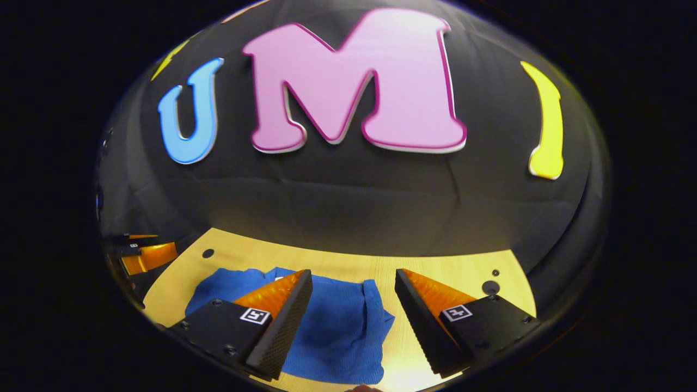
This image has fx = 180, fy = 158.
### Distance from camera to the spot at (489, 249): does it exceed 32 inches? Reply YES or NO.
NO

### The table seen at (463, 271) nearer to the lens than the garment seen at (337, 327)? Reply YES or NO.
NO

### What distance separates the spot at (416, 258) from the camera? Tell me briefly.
Roughly 16.0 inches from the viewpoint.

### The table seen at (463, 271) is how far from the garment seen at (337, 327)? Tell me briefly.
Approximately 12.7 inches.

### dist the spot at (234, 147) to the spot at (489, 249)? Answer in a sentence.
My estimate is 28.0 inches.

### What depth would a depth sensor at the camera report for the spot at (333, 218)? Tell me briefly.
Approximately 14.9 inches.

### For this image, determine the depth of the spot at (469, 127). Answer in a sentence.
I'd estimate 7.7 inches.

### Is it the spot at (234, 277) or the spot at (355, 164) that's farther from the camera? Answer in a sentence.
I'd go with the spot at (234, 277).

